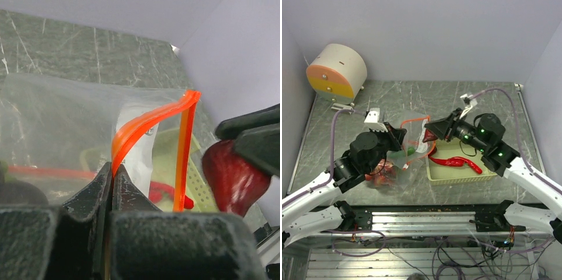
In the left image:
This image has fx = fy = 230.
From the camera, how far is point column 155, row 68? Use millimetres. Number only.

753

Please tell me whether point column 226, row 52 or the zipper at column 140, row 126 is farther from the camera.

point column 226, row 52

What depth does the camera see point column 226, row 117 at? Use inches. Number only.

31.6

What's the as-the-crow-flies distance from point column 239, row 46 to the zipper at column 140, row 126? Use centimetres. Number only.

73.8

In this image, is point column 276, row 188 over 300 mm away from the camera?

yes

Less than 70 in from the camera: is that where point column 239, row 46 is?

yes

